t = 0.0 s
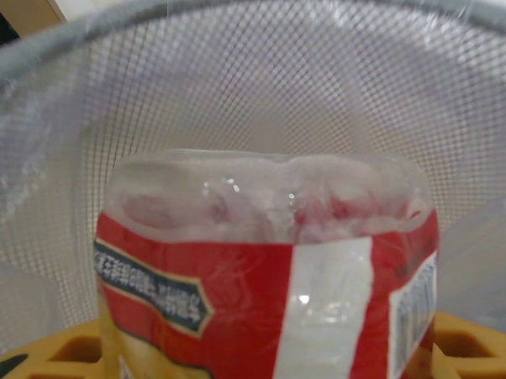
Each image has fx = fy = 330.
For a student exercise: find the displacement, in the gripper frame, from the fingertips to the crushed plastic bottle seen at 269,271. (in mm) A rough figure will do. 0 mm right, then 36 mm up, then 26 mm back
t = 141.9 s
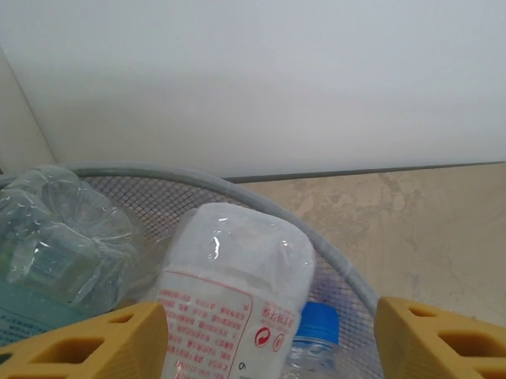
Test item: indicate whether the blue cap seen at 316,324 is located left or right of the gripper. Right
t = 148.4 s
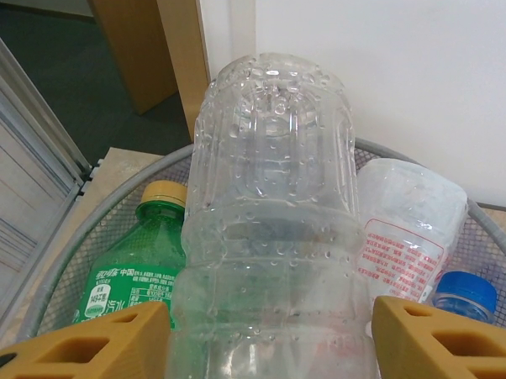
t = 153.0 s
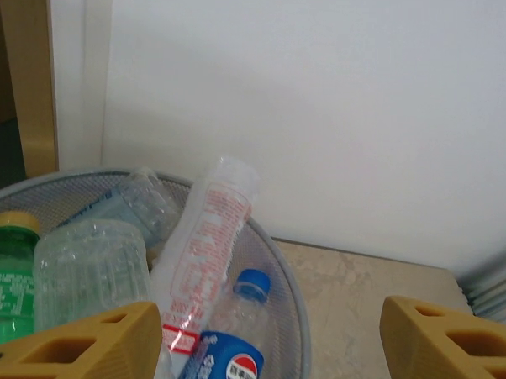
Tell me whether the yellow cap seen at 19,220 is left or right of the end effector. Left
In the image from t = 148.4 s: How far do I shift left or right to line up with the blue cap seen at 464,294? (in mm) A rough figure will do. 110 mm right
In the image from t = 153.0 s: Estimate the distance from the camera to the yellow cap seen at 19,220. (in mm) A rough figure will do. Around 225 mm
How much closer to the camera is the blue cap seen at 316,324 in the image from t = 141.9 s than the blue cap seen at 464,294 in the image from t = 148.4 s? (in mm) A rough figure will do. 33 mm
